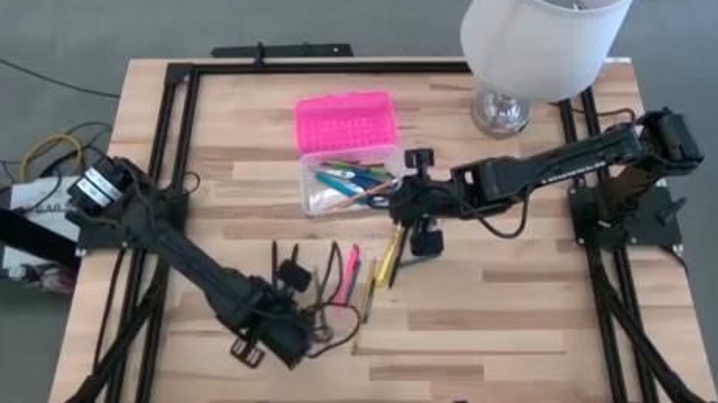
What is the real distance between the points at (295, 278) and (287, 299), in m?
0.038
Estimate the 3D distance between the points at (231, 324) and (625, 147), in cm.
57.8
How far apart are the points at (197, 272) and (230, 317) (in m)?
0.078
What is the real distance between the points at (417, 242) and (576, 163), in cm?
30.3
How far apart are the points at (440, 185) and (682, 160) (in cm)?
32.6
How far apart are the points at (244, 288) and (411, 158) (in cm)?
34.5
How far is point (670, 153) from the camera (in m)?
0.669
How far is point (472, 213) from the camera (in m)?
0.730
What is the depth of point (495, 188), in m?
0.717
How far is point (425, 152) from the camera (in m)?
0.872
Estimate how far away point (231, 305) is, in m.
0.682
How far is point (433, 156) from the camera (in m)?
0.880
